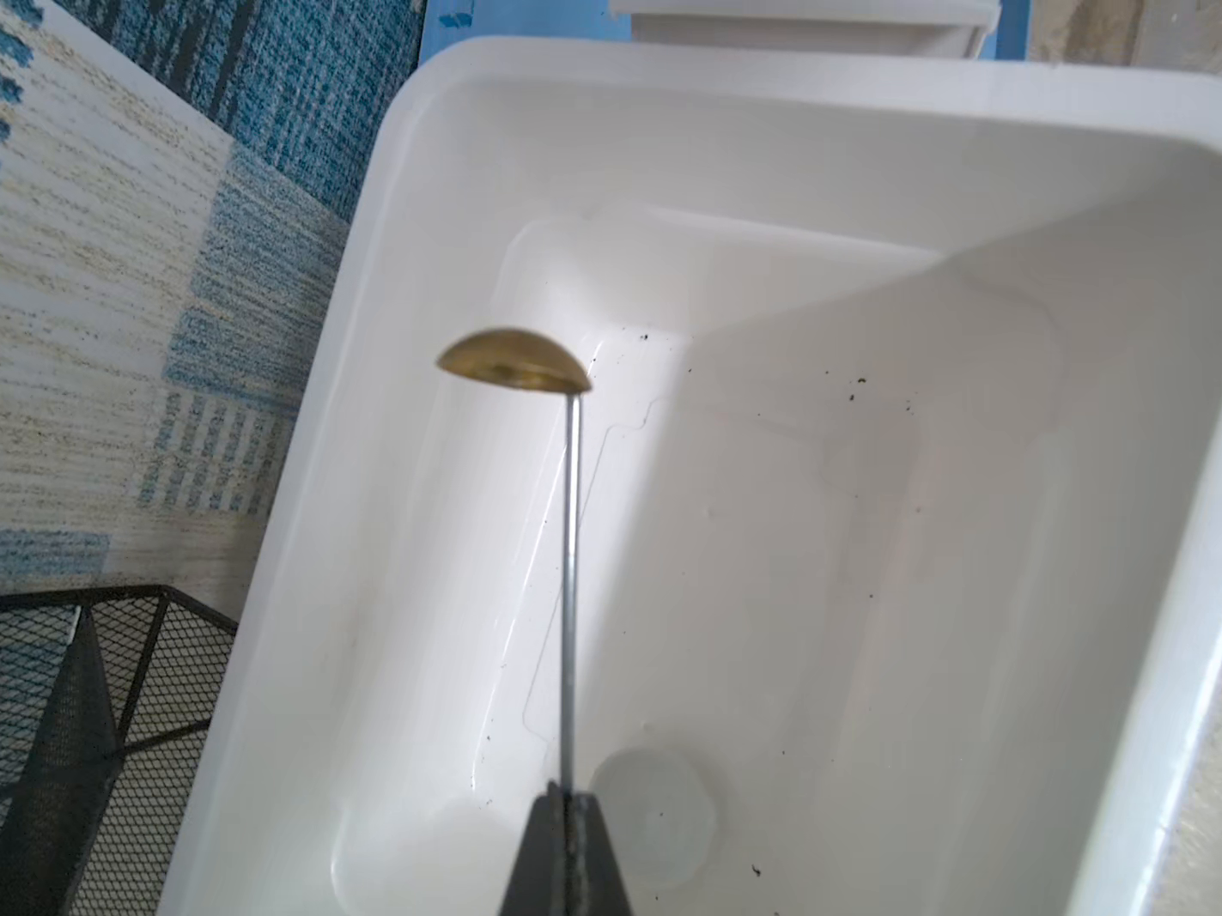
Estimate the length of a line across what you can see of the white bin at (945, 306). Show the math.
Physical size ≈ 23.6 cm
Edges: (293, 442), (1208, 701)
Size in the image = √((1208 − 293)² + (701 − 442)²) = 951 px
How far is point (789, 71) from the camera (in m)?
0.147
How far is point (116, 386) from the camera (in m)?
0.301
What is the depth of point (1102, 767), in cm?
11.7
